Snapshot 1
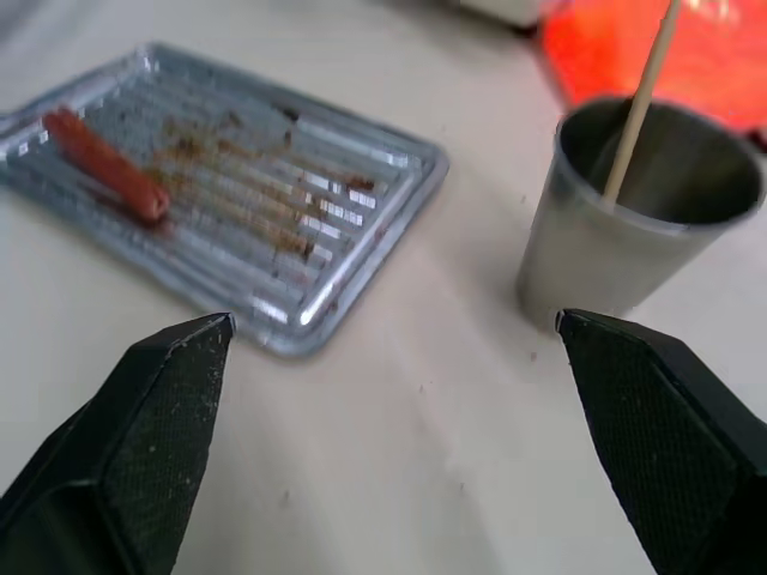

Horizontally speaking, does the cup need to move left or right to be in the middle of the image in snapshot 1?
left
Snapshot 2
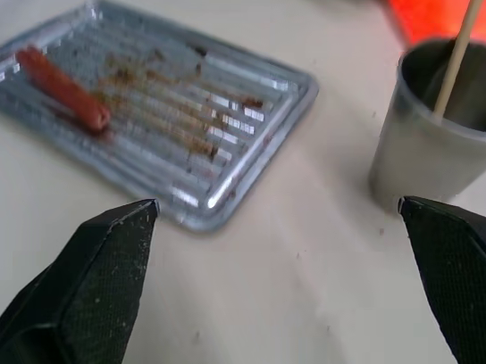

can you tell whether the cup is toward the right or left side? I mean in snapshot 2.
right
